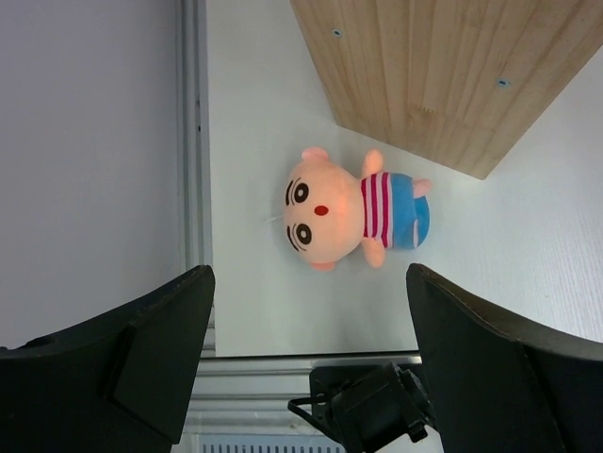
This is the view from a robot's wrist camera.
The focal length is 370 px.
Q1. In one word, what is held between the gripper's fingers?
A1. Nothing

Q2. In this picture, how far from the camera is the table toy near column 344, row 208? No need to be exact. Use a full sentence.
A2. The table toy near column 344, row 208 sits 39 centimetres from the camera.

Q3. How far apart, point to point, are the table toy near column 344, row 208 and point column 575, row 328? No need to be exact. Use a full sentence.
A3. The real-world distance between the table toy near column 344, row 208 and point column 575, row 328 is approximately 29 centimetres.

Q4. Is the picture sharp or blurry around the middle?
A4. Fairly sharp

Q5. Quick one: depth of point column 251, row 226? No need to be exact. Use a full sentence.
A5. From where the picture was taken, point column 251, row 226 is about 51 centimetres away.

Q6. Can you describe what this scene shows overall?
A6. A plush doll with a peach-coloured head, a striped top and blue bottoms lies on a white surface, next to a wooden object with visible screws. Two dark gripper fingers reach in from the lower part of the picture, with a black device between them. Metal rails run along the left and lower edges of the white surface.

